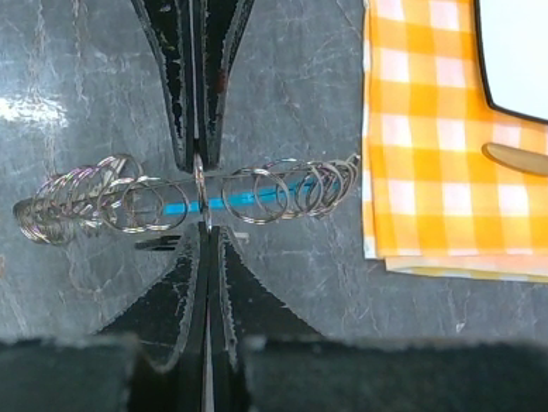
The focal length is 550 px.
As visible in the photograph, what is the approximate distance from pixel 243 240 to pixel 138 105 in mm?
117

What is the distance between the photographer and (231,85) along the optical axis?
38.9cm

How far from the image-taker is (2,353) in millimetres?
33

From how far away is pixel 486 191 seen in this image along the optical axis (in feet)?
1.479

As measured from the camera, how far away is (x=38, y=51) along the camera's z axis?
0.343 meters

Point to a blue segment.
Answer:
[248,198]

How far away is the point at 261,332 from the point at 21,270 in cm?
29.0

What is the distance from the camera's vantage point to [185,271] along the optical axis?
4.42 inches

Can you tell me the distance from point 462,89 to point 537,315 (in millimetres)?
187

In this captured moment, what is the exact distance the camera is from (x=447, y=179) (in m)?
0.439

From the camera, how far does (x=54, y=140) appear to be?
1.123ft

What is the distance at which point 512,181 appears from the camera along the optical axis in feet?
1.511

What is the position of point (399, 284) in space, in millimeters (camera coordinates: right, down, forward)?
(91, 57, 420)

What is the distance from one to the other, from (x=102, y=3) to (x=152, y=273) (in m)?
0.187

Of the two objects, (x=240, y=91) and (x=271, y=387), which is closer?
(x=271, y=387)

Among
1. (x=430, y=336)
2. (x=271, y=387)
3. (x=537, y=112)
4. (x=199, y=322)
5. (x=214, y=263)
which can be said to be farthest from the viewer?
(x=537, y=112)

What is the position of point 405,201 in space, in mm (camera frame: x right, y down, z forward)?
(96, -4, 421)

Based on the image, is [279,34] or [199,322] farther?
[279,34]
